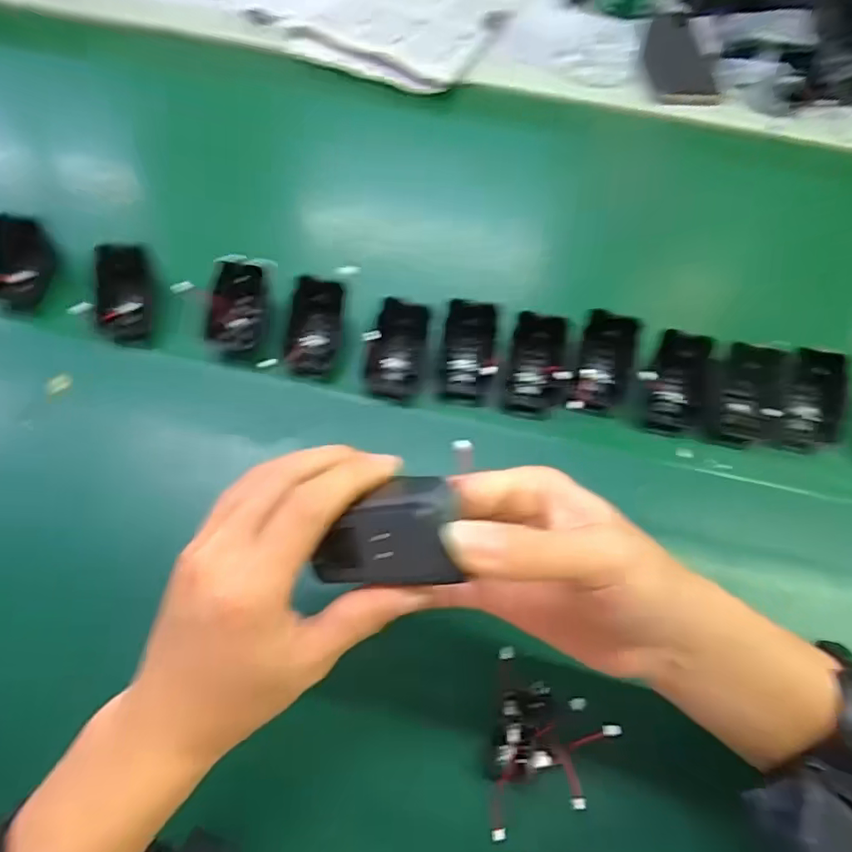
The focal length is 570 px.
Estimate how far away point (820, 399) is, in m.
0.409
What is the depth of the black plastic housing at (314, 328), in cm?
45.3
